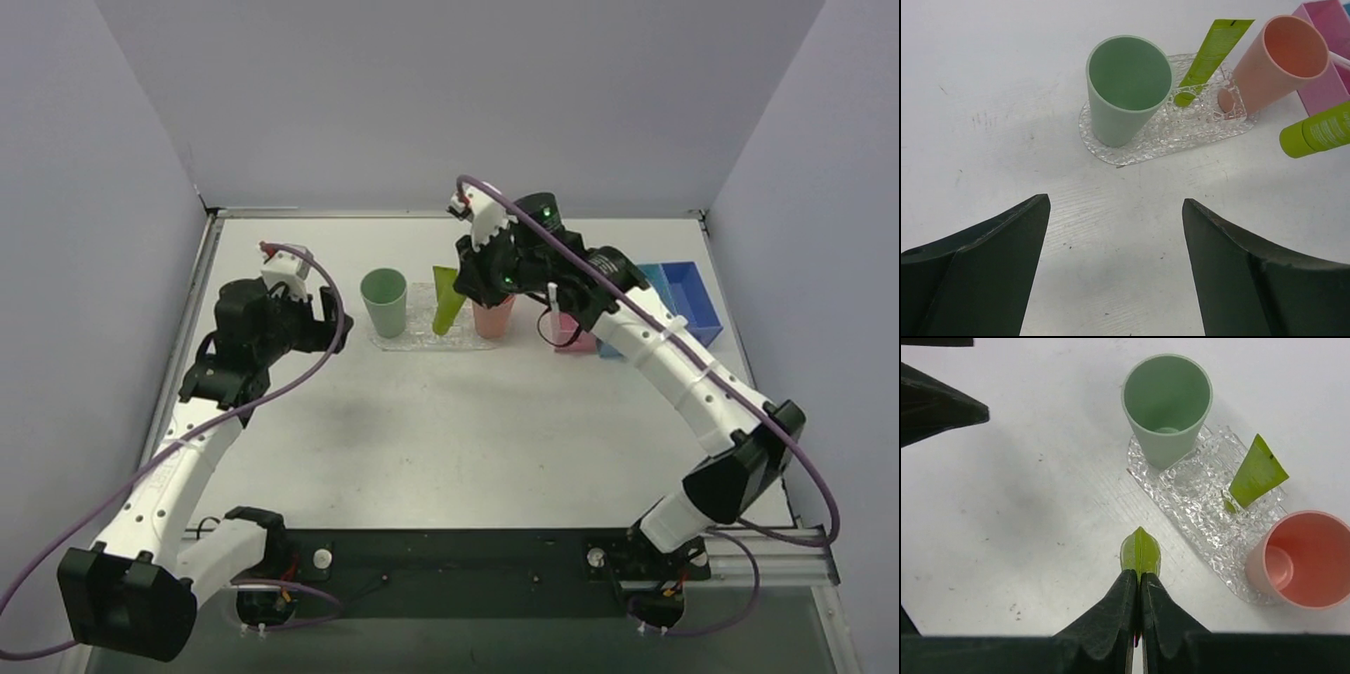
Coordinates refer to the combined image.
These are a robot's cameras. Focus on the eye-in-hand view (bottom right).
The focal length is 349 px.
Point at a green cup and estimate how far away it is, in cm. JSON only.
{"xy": [1167, 401], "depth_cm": 40.5}
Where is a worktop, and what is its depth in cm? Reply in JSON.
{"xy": [1022, 502], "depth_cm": 46.5}
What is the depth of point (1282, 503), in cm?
43.9
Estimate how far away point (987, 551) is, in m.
0.459
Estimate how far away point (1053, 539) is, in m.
0.454
